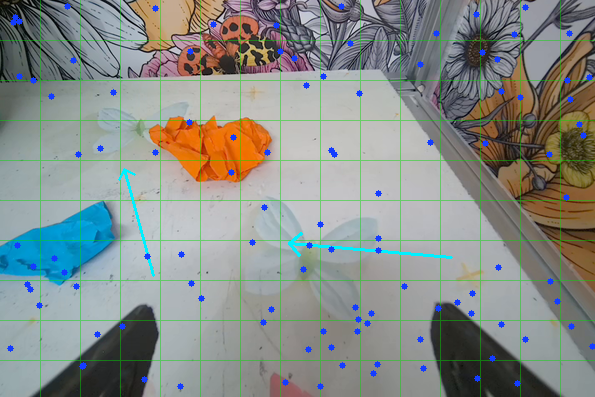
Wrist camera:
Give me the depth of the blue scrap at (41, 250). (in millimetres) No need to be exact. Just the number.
210

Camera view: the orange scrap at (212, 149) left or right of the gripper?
left

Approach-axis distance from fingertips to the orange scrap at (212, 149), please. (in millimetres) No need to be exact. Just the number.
199

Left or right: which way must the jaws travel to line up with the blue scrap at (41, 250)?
left

